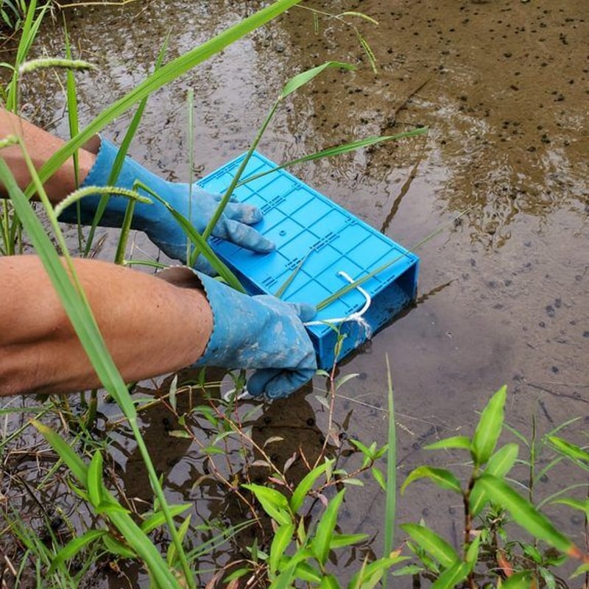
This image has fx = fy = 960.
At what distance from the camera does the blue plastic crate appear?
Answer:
~129.4 cm.
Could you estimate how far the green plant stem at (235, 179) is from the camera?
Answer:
~106.9 cm.
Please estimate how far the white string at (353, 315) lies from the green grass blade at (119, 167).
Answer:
~34.2 cm.
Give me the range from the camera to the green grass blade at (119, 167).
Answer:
~106.3 cm.
